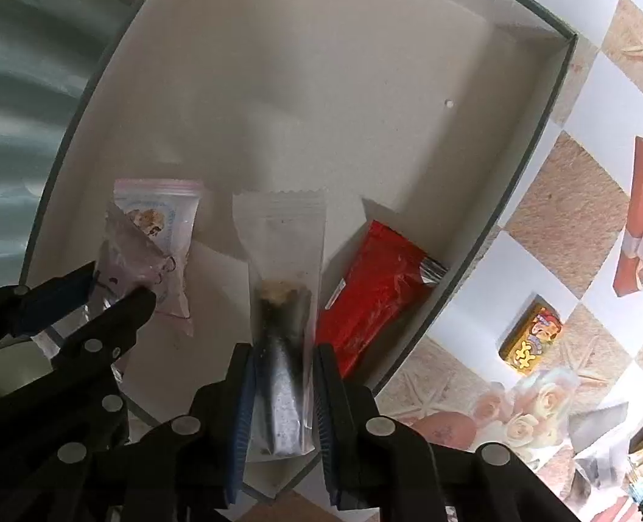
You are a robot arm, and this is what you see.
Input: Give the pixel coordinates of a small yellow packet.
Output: (x=531, y=335)
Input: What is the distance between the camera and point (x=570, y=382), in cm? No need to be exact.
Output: 16 cm
